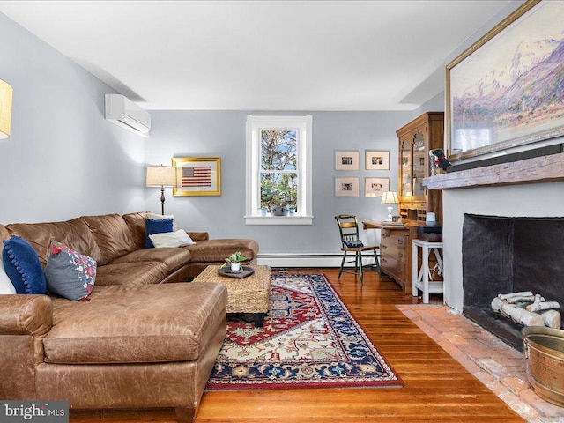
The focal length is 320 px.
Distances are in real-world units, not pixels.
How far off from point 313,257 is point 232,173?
1912 millimetres

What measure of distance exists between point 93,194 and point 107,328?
2.81 m

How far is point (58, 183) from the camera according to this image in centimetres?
319

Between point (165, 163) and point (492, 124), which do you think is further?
point (165, 163)

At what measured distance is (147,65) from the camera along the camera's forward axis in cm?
349

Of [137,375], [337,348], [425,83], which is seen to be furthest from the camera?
[425,83]

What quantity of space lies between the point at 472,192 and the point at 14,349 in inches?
128

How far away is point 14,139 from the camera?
2646 millimetres

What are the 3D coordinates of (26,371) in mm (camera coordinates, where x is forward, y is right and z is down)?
(1470, -1171, 734)

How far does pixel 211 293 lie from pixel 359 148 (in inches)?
158

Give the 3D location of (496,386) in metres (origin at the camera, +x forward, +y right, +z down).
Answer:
(1.83, 1.23, 1.00)

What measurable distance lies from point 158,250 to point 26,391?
7.62 ft

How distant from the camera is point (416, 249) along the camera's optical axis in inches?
141

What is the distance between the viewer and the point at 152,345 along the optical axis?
147cm

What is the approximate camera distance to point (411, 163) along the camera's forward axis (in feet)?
14.6

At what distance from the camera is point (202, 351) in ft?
5.20

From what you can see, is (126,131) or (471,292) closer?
(471,292)

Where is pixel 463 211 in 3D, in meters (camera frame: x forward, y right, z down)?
(2.92, 1.65, 0.00)

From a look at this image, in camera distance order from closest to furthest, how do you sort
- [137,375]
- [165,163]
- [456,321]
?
1. [137,375]
2. [456,321]
3. [165,163]

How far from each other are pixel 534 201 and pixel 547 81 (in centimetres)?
76

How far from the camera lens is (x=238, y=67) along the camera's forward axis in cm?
354

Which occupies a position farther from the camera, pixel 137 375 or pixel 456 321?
pixel 456 321

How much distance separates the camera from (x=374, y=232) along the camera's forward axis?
5312 mm
